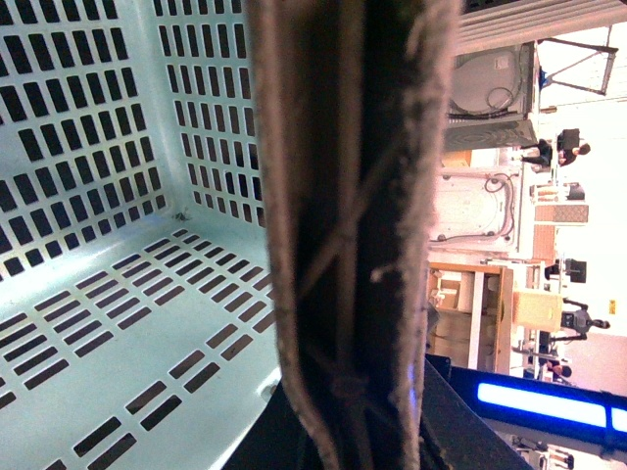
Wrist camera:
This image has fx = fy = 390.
Input: what depth is the spot at <110, 92> at
Give it in mm. Reply in plain English.
Output: About 158 mm.
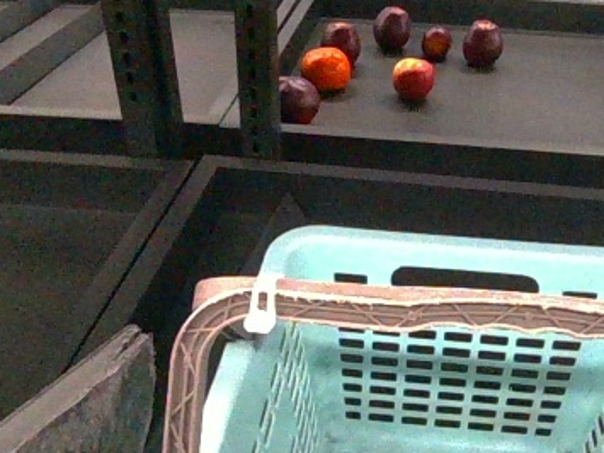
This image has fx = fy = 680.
Input: what depth is the spot at <460, 447> at
Give it in mm. Reply in plain English.
Output: About 565 mm.
